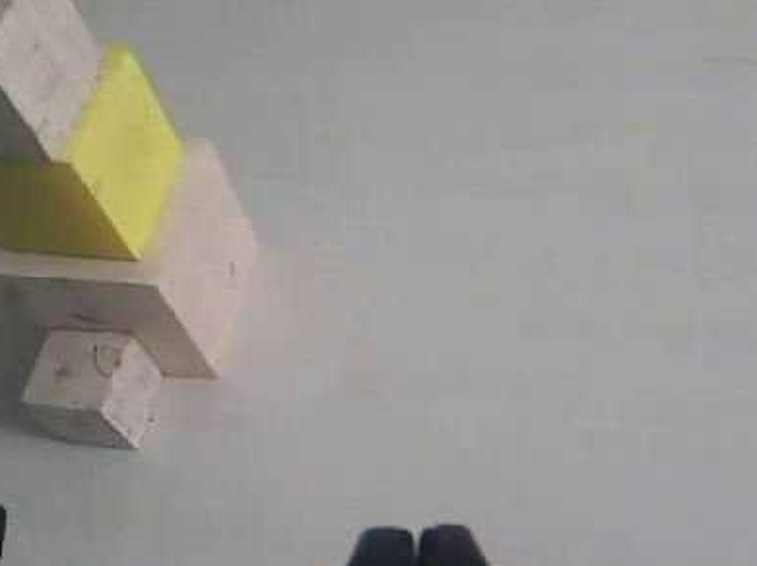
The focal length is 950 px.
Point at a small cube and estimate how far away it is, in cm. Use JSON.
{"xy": [94, 384], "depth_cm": 41.4}
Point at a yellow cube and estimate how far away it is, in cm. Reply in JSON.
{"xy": [86, 204], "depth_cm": 35.8}
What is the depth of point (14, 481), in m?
0.44
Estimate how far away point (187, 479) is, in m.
0.42
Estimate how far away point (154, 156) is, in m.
0.39
